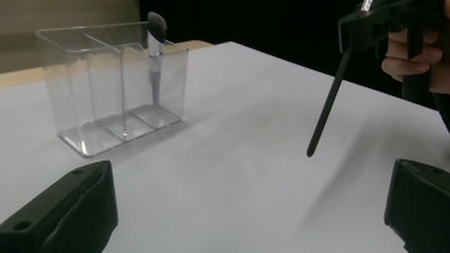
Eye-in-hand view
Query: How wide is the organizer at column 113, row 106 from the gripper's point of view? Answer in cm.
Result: 12.9 cm.
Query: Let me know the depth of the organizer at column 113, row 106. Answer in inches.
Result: 10.4 in.
